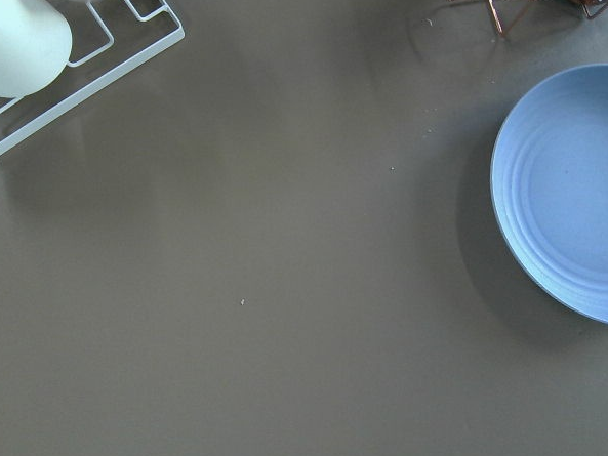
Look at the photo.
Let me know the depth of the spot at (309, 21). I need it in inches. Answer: Looks like 17.2 in.
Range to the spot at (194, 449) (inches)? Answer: I'd estimate 14.7 in.
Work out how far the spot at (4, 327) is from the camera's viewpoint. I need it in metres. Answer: The spot at (4, 327) sits about 0.381 m away.
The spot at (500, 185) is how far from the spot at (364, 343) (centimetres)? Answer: Around 17.6 cm, point to point.
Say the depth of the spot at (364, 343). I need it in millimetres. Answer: Looks like 393 mm.
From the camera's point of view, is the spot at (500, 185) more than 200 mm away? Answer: yes
